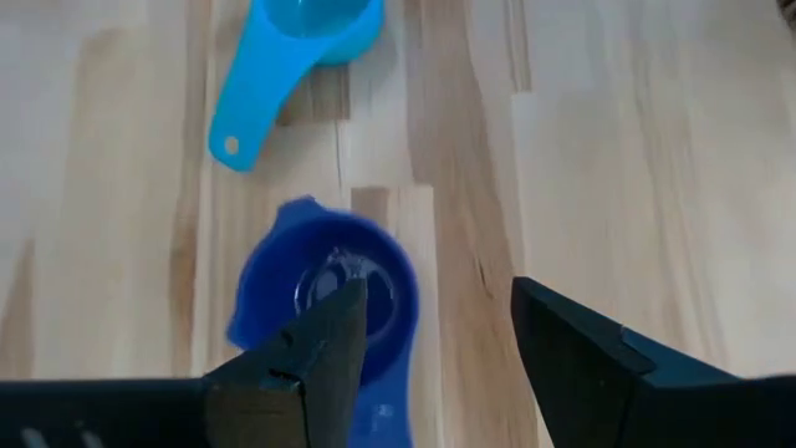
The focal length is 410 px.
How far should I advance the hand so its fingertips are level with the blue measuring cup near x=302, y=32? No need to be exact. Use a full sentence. The fingertips would come level with the blue measuring cup near x=302, y=32 after a forward move of 5 inches.
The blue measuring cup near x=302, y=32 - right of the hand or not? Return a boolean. False
